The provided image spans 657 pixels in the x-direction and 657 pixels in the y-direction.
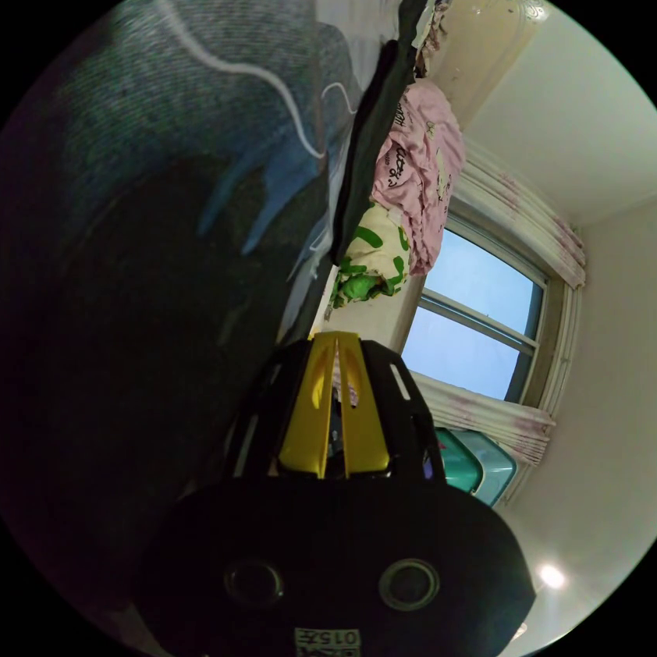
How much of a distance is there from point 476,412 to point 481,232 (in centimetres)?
169.1

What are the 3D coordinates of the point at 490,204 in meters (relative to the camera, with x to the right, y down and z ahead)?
(1.329, -1.027, 1.331)

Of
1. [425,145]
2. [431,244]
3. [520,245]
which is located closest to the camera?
[425,145]

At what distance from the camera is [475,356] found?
170.9 centimetres

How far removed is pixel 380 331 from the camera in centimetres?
156.1

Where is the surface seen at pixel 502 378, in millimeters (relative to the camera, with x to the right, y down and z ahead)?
(1691, 487, 1697)

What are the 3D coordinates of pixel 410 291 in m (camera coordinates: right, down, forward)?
(0.619, -0.283, 1.580)

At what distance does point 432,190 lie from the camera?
0.761 m

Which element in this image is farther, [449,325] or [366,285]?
[449,325]

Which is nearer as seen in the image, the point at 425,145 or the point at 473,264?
the point at 425,145

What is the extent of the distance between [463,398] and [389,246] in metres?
1.235

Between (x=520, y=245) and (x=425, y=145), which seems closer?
(x=425, y=145)

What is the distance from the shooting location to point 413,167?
2.134 ft

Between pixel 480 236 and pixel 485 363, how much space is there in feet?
4.100

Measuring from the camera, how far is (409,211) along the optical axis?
77.6 cm

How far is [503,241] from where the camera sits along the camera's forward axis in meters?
1.683

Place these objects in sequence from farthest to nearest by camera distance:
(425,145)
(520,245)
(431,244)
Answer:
(520,245), (431,244), (425,145)

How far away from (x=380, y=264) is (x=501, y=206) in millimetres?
1606

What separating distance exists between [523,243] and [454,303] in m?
1.007

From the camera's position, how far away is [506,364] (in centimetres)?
170.2

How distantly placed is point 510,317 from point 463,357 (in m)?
0.737

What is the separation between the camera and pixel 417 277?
158.7 cm

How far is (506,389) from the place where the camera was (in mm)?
1692
